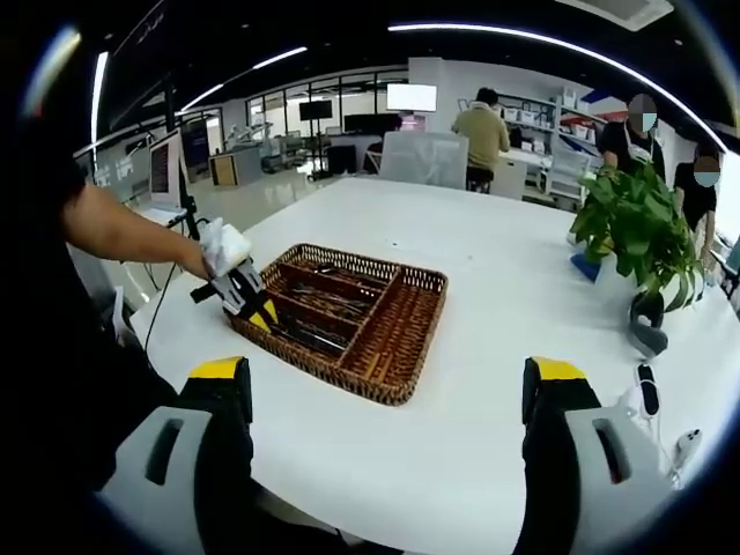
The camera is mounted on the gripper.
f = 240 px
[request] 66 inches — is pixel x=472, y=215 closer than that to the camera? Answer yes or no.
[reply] yes
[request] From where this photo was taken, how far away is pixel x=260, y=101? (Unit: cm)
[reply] Roughly 510.0 centimetres.
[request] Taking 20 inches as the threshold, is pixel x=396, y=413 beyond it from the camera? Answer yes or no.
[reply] no
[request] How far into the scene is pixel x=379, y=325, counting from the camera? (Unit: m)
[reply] I'd estimate 0.401 metres.
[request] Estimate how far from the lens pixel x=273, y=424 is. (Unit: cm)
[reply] Depth: 24.5 centimetres.
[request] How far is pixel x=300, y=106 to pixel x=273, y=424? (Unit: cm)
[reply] The distance is about 485.5 centimetres.
